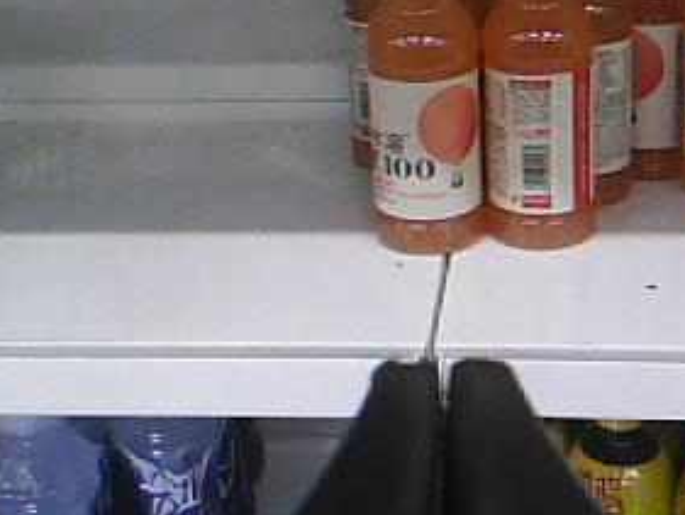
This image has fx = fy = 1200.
Measured point to point, the surface at [486, 438] and the surface at [276, 211] are 66.9 cm apart.
Between the surface at [681, 435] and the surface at [486, 438], the lens is nearest to the surface at [486, 438].
The estimated distance from the surface at [676, 206] to the surface at [681, 435] is 13.8 cm.
The surface at [322, 323] and the surface at [276, 211] differ in depth, and the closer of them is the surface at [322, 323].
The range from the camera to the surface at [613, 32] is 68.4 cm.
The camera is separated from the surface at [676, 206] by 72.5 cm.
